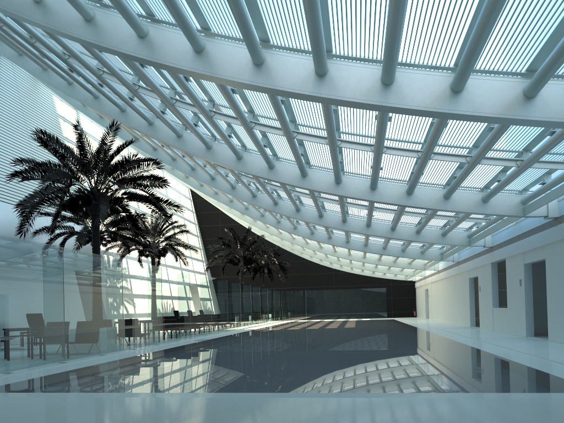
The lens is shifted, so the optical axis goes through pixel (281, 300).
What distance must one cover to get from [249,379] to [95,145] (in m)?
25.8

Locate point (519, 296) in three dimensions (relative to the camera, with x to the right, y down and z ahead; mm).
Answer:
(7589, -137, 15369)

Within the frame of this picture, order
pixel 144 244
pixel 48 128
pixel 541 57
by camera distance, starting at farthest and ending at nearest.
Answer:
pixel 48 128 → pixel 144 244 → pixel 541 57

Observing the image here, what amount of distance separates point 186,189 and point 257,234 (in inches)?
312

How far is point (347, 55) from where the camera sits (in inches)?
274

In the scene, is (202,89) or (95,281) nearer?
(202,89)

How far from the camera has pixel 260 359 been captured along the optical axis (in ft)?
35.3

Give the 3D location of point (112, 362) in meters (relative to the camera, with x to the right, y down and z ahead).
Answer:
(-3.87, 1.41, 10.92)

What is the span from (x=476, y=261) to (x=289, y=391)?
1653 cm

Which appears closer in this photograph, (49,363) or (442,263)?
(49,363)

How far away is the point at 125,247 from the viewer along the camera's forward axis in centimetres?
2301

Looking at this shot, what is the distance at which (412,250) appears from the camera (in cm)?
2453

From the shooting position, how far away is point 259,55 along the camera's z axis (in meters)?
6.86

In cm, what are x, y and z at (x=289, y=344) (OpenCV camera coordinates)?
(25, 136, 1498)

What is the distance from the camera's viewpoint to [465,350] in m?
11.5

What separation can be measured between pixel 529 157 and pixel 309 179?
571 centimetres

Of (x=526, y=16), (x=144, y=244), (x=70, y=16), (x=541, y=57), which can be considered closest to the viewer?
(x=541, y=57)

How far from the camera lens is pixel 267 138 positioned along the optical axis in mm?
12000

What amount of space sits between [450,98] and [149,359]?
27.3 feet

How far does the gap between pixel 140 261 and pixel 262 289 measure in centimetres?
966

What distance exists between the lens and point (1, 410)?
5.49 meters

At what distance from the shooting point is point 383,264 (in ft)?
101

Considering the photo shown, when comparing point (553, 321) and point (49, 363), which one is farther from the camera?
point (553, 321)
